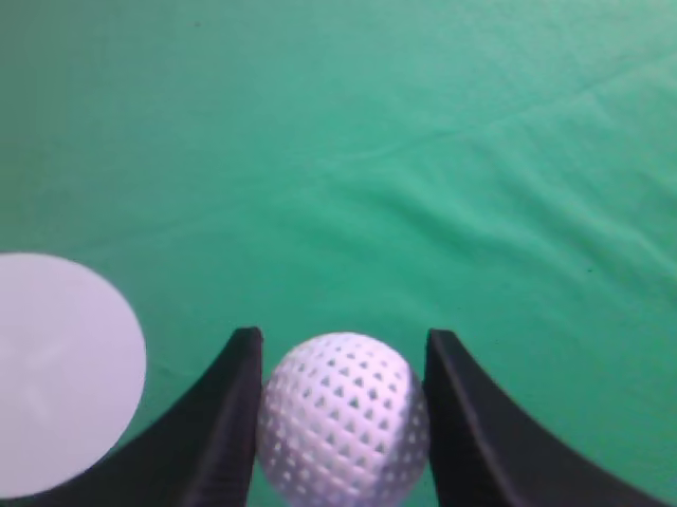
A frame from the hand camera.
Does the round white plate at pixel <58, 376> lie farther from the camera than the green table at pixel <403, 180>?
Nope
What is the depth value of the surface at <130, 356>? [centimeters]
26.9 cm
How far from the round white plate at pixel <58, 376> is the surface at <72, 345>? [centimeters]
1.6 cm
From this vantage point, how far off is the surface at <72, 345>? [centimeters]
26.4 cm
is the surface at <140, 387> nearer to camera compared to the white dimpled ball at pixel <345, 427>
Nope
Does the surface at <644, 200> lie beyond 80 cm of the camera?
Nope
